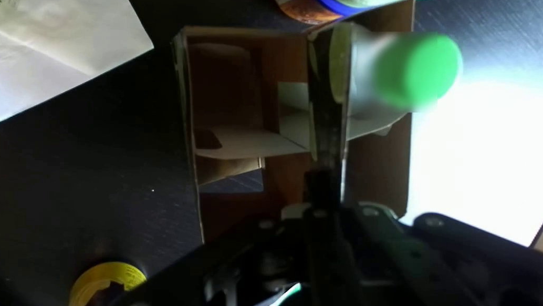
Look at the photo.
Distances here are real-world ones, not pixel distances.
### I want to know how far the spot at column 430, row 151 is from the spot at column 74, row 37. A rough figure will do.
Around 34 centimetres.

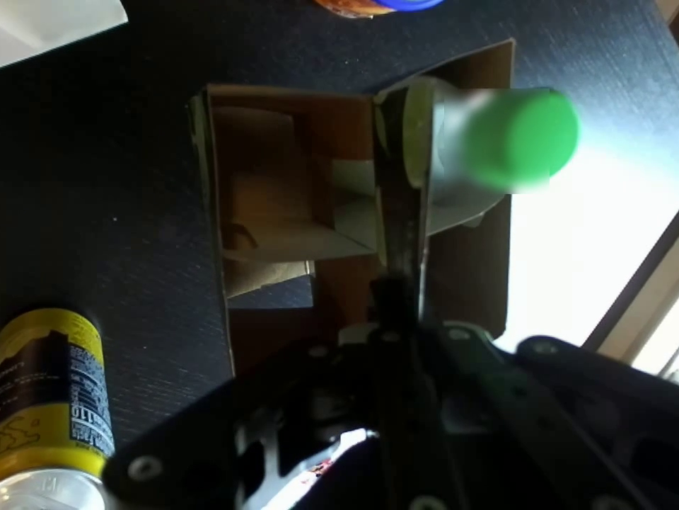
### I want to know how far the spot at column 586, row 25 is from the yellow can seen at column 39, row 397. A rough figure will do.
Around 45 centimetres.

